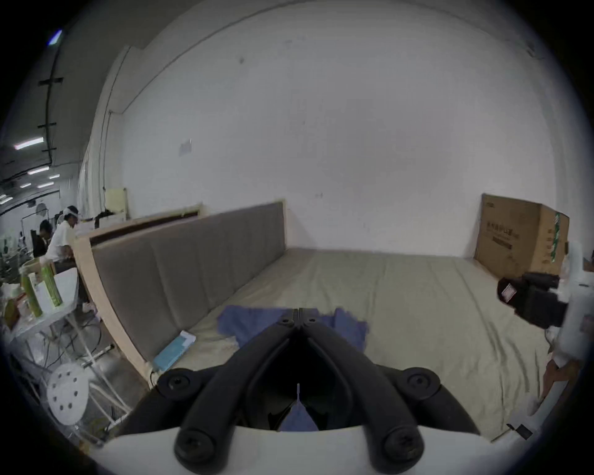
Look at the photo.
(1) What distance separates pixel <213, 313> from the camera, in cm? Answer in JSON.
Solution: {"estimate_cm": 56.7}
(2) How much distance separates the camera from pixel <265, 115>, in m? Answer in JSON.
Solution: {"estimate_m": 1.120}
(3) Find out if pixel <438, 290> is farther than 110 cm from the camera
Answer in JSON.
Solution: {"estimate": false}
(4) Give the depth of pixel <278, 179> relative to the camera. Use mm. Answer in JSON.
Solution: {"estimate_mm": 1230}
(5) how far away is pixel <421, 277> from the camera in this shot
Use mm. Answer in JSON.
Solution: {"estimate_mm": 737}
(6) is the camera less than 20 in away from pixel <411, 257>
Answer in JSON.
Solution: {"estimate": false}
